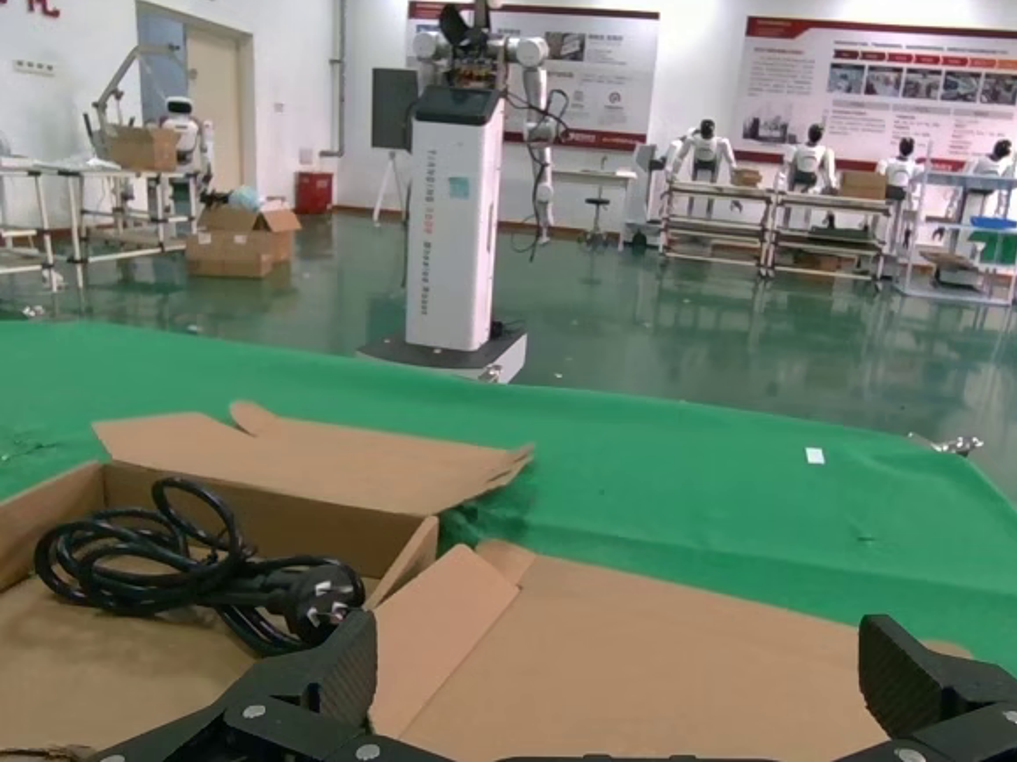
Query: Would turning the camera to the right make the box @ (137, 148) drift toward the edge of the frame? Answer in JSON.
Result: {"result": "yes"}
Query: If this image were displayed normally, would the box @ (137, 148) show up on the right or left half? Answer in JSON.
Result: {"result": "left"}
